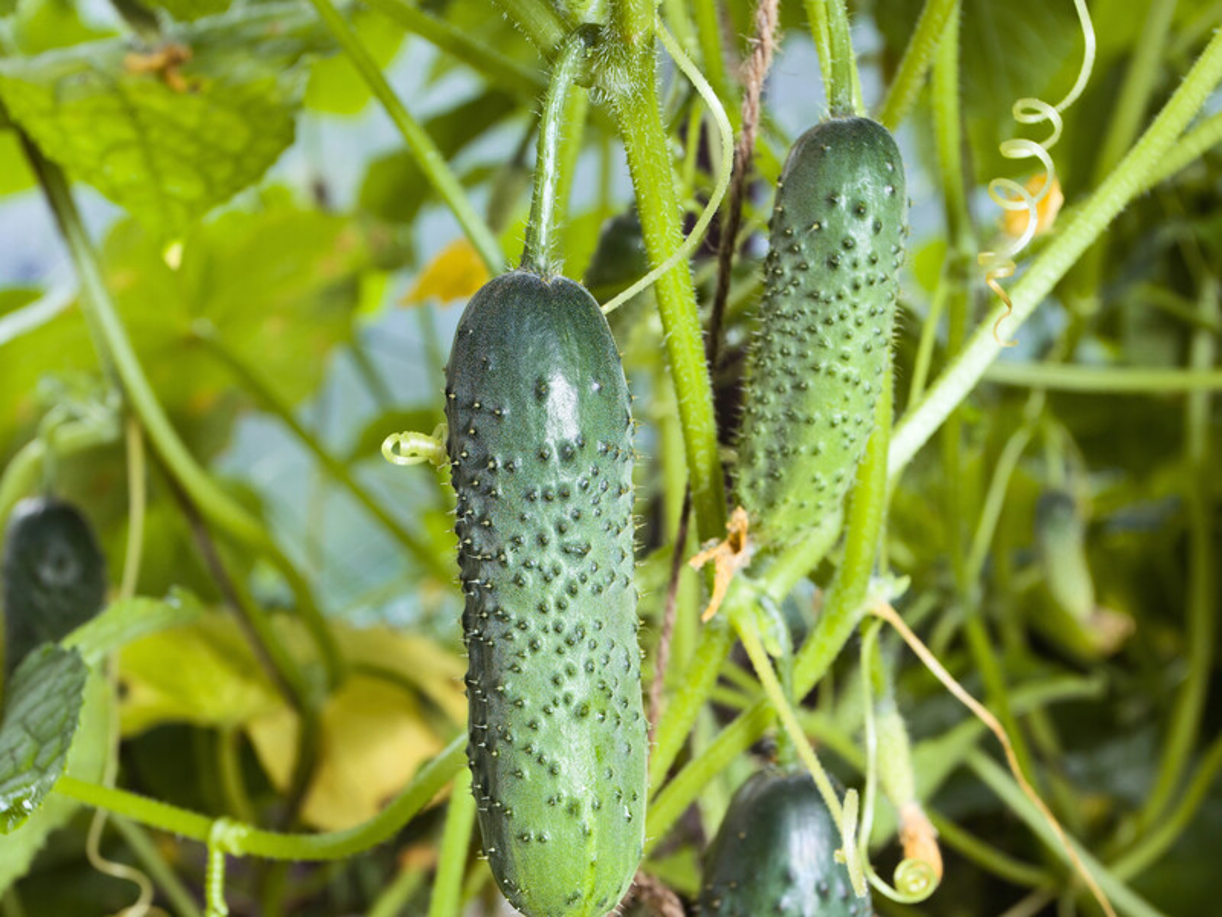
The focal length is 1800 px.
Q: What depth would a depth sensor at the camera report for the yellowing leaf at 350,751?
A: 614 mm, roughly.
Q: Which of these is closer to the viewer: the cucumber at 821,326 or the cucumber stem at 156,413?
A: Pretty sure it's the cucumber.
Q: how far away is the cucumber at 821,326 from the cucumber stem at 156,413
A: About 268 mm apart.
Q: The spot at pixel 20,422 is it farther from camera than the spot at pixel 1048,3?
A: yep
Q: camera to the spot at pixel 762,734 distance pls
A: Looks like 450 mm.
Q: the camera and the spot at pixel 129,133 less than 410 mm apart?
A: nope
